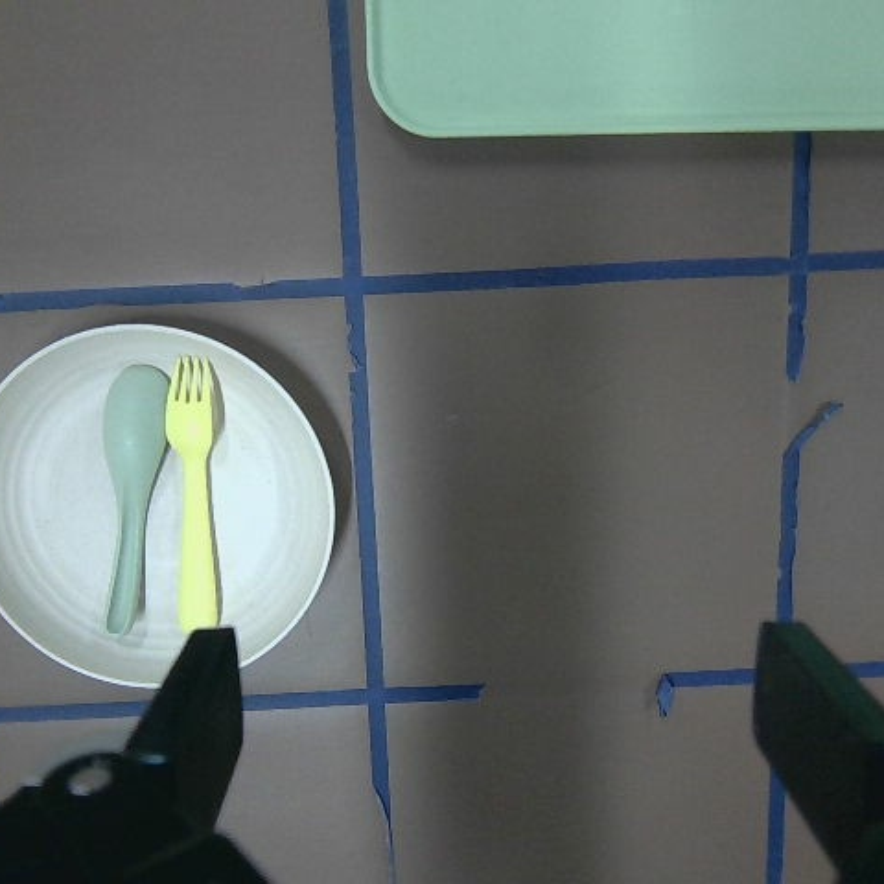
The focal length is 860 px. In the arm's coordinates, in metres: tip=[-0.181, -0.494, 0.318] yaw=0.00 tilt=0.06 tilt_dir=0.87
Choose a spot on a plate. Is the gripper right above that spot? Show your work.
Plate: pixel (35, 483)
Going straight down, the gripper lands at: (445, 414)
Gap right in the image ~ -0.229 m
Gap up in the image ~ -0.033 m
Image right, in the arm's axes = (cos(yaw), sin(yaw)) = (cos(0.00), sin(0.00)) = (1.000, 0.000)
Image up, in the arm's axes = (-sin(yaw), cos(yaw)) = (0.000, 1.000)
Move = gap right * image right + gap up * image up = -0.229 * (1.000, 0.000) + (-0.033) * (0.000, 1.000) = (-0.229, -0.033) m
Goal = tip + move = (-0.181, -0.494) + (-0.229, -0.033) = (-0.410, -0.527) m
Distance to move = sqrt((-0.229)**2 + (-0.033)**2) = 0.231 m
Lined up (within 0.02 m)? 0.231 >= 0.02, so no
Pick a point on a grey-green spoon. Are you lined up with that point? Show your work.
Grey-green spoon: pixel (133, 415)
Going straight down, the gripper lands at: (445, 414)
Gap right in the image ~ -0.168 m
Gap up in the image ~ 0.005 m
Image right, in the arm's axes = (cos(yaw), sin(yaw)) = (cos(0.00), sin(0.00)) = (1.000, 0.000)
Image up, in the arm's axes = (-sin(yaw), cos(yaw)) = (0.000, 1.000)
Move = gap right * image right + gap up * image up = -0.168 * (1.000, 0.000) + 0.005 * (0.000, 1.000) = (-0.168, 0.005) m
Goal = tip + move = (-0.181, -0.494) + (-0.168, 0.005) = (-0.349, -0.489) m
Distance to move = sqrt((-0.168)**2 + 0.005**2) = 0.168 m
Lined up (within 0.02 m)? 0.168 >= 0.02, so no
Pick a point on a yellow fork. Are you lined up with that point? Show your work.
Yellow fork: pixel (190, 418)
Going straight down, the gripper lands at: (445, 414)
Gap right in the image ~ -0.137 m
Gap up in the image ~ 0.003 m
Image right, in the arm's axes = (cos(yaw), sin(yaw)) = (cos(0.00), sin(0.00)) = (1.000, 0.000)
Image up, in the arm's axes = (-sin(yaw), cos(yaw)) = (0.000, 1.000)
Move = gap right * image right + gap up * image up = -0.137 * (1.000, 0.000) + 0.003 * (0.000, 1.000) = (-0.137, 0.003) m
Goal = tip + move = (-0.181, -0.494) + (-0.137, 0.003) = (-0.318, -0.491) m
Distance to move = sqrt((-0.137)**2 + 0.003**2) = 0.137 m
Lined up (within 0.02 m)? 0.137 >= 0.02, so no
